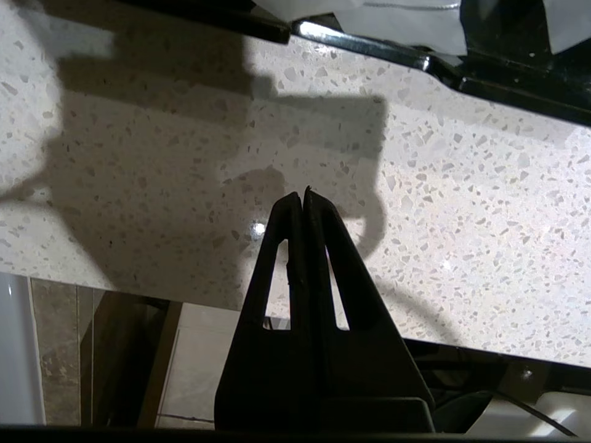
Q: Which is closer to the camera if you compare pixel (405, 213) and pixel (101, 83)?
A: pixel (101, 83)
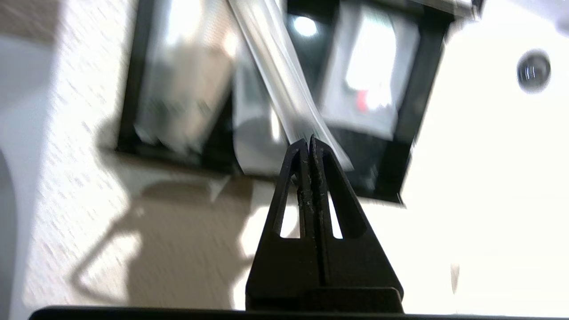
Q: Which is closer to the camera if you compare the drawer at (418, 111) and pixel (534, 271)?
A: the drawer at (418, 111)
